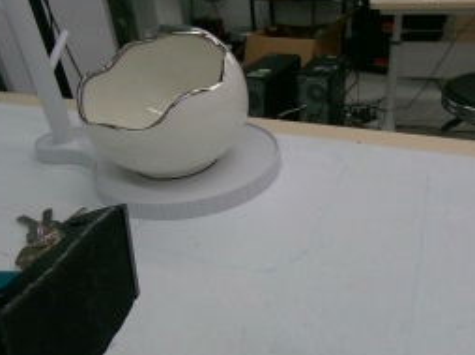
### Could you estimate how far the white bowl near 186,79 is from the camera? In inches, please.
It's about 14.4 in away.

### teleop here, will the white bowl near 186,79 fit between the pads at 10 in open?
yes

